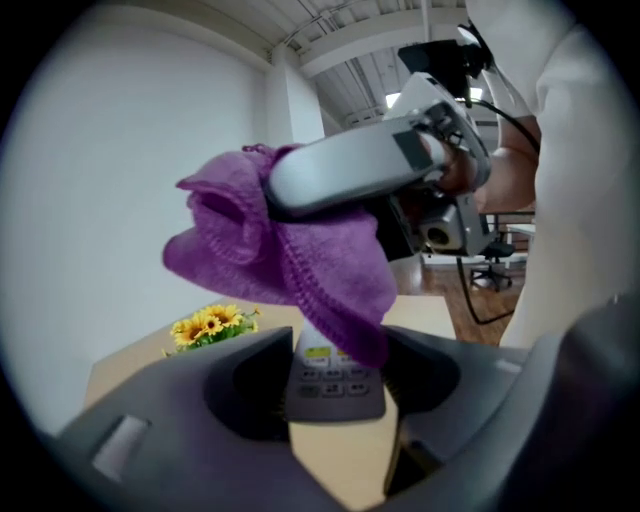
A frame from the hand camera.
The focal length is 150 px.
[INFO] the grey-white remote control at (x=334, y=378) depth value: 5 cm
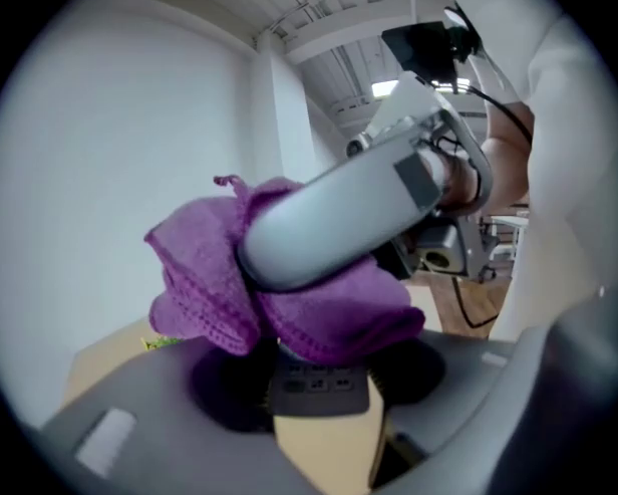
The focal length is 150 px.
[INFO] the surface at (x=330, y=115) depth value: 215 cm
